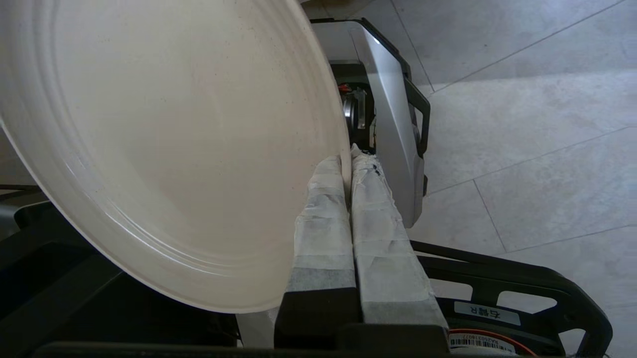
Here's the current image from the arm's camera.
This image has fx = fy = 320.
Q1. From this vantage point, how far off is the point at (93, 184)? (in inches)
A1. Looks like 8 in.

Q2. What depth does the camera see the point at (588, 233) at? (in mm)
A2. Estimated at 1052 mm.

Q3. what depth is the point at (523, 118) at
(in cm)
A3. Around 95 cm.

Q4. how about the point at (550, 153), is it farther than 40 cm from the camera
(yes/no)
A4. Yes

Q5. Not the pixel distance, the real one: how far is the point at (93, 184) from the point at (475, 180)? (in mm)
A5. My estimate is 1118 mm.

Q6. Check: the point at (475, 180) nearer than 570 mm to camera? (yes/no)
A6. No

